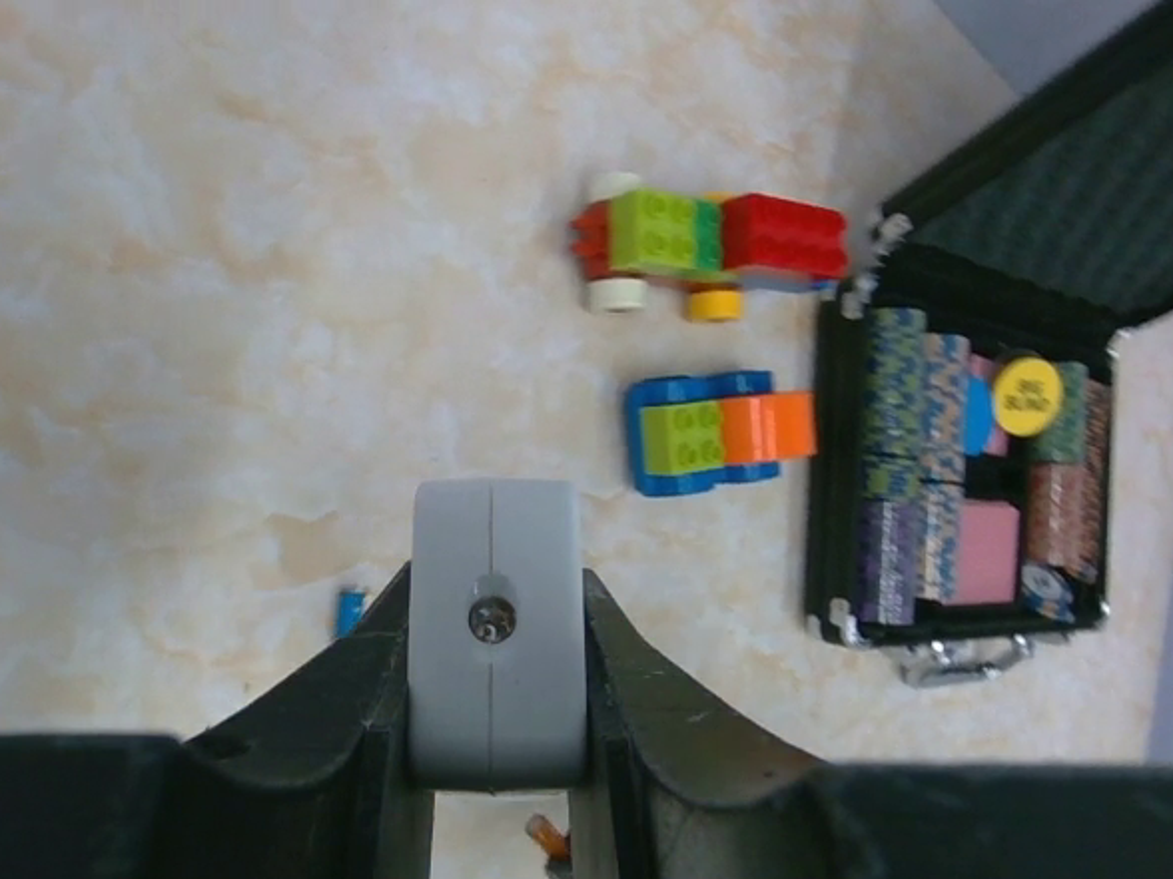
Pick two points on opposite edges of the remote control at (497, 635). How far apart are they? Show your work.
Real size ≈ 3.5 cm
Edge pixels: (497, 479), (497, 790)
Apparent size = 790 - 479 = 311 px
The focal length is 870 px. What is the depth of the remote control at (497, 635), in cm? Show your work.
Depth = focal length × real size / apparent size = 870 × 3.5 / 311 = 9.8 cm
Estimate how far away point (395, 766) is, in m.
0.08
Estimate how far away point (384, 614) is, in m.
0.12
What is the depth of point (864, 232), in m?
0.52
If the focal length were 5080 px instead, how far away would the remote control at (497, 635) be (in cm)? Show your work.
Depth = focal length × real size / apparent size = 5080 × 3.5 / 311 = 57.2 cm
